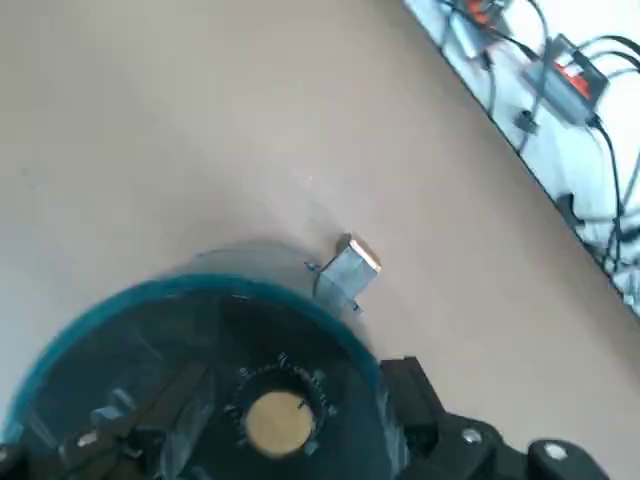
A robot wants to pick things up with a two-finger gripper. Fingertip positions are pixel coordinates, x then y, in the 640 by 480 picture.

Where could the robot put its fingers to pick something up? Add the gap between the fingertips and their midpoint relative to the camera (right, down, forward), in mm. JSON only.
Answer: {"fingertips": [[219, 398], [337, 412]], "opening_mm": 59, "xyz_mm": [-22, 81, 193]}

